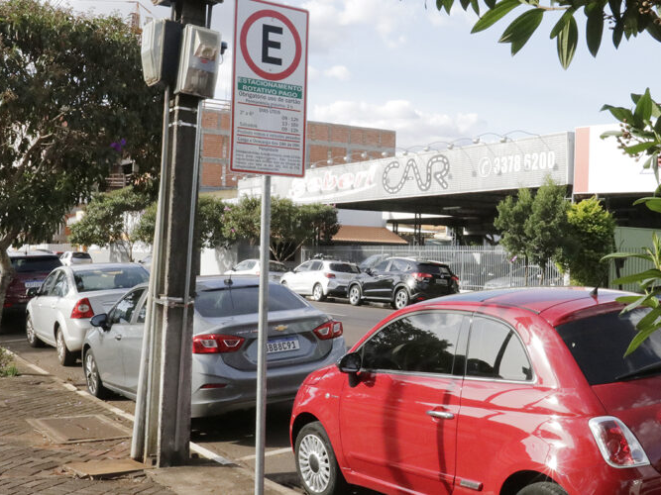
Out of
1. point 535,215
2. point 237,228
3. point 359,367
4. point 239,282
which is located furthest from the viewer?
point 237,228

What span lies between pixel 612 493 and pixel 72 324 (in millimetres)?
10920

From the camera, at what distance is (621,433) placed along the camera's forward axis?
4018 millimetres

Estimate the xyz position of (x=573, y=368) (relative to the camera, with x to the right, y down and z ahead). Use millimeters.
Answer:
(1272, 637, 4330)

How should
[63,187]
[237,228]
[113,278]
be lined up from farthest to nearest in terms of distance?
[237,228] → [113,278] → [63,187]

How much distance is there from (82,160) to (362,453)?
6852 mm

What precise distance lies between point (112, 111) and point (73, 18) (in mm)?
1376

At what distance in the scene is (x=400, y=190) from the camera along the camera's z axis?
116ft

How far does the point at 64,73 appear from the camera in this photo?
10318mm

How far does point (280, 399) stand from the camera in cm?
833

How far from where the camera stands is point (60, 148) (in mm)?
10785

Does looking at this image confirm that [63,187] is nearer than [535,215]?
Yes

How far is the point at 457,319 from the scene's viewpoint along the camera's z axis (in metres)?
5.17

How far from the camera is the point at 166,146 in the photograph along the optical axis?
6.87 meters

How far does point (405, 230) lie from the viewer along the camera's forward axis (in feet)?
205

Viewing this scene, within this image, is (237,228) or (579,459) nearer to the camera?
(579,459)

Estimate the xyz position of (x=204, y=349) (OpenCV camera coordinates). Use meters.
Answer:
(-1.21, 0.99, 8.18)

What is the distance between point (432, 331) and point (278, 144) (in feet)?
5.03

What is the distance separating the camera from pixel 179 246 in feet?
22.2

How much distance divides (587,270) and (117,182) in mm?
35201

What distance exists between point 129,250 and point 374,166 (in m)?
23.4

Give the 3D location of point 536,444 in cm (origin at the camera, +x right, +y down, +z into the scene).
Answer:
(105, 100, 422)

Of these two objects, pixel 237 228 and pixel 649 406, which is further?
pixel 237 228
